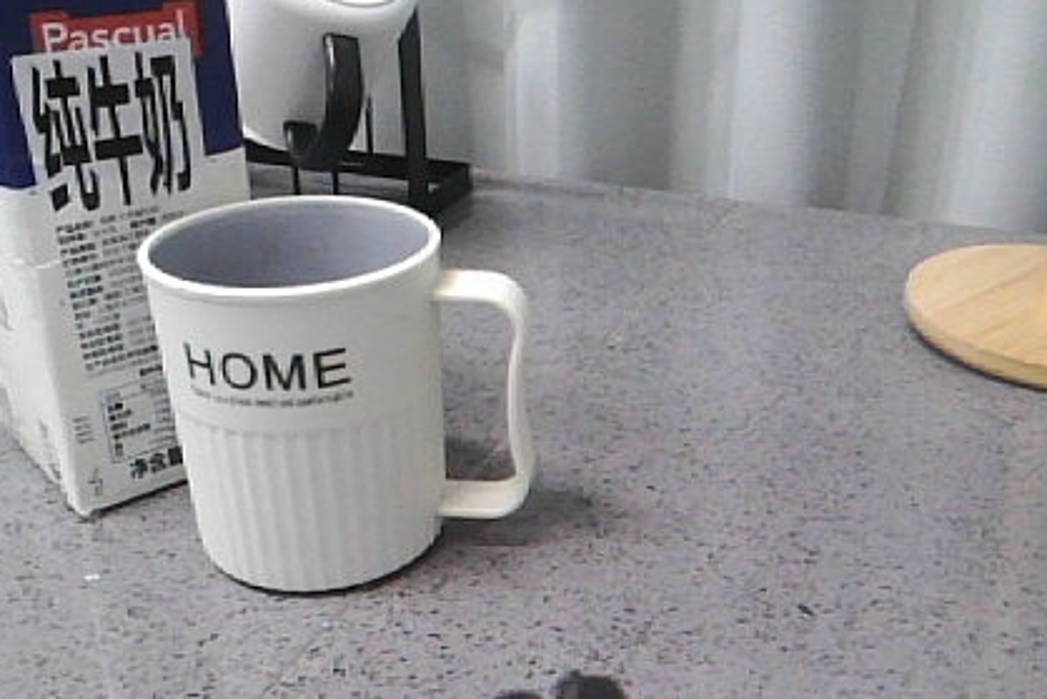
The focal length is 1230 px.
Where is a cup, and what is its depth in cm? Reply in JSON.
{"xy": [296, 304], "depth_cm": 31.3}
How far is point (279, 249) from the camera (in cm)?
38.0
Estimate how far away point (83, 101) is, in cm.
34.5
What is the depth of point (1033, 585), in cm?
36.7
